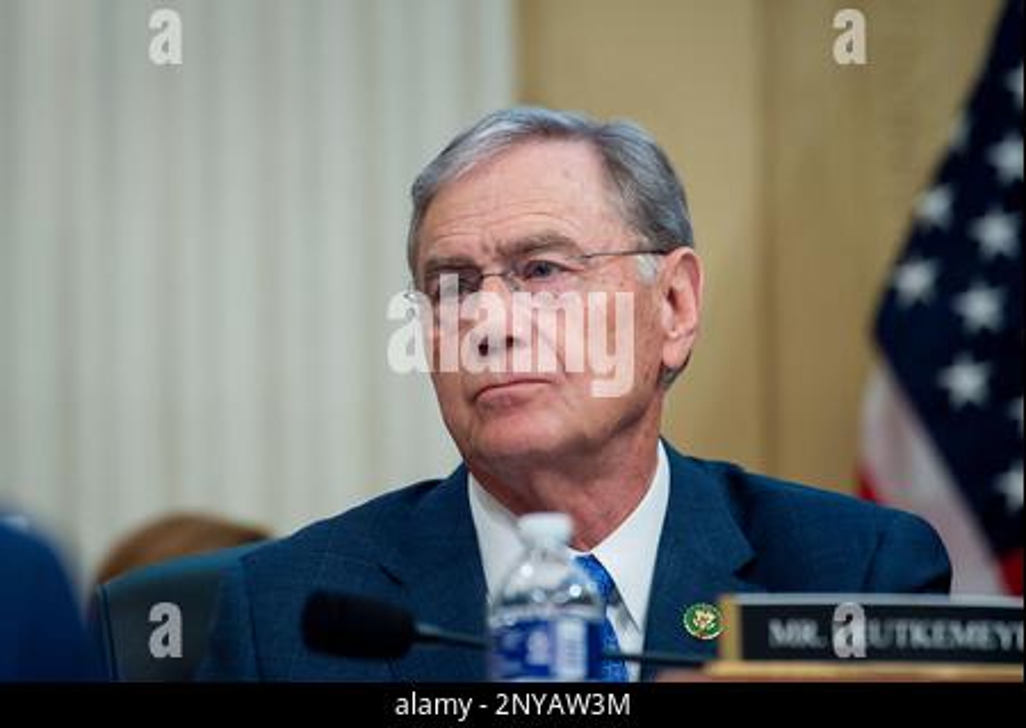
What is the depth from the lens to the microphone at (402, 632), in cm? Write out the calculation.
Opposite edges: (302, 611), (701, 667)
Actual size across the view ~ 20.8 cm
Size in pixels = sqrt((701 - 302)**2 + (667 - 611)**2) = 403 px
Focal length ~ 6200 px
Distance = focal length * actual size / size in pixels = 6200 * 20.8 / 403 = 320.0 cm
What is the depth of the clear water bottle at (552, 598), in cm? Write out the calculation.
Opposite edges: (545, 513), (545, 680)
Actual size across the view ~ 8.7 cm
Size in pixels = 680 - 513 = 167 px
Distance = focal length * actual size / size in pixels = 6200 * 8.7 / 167 = 323.0 cm
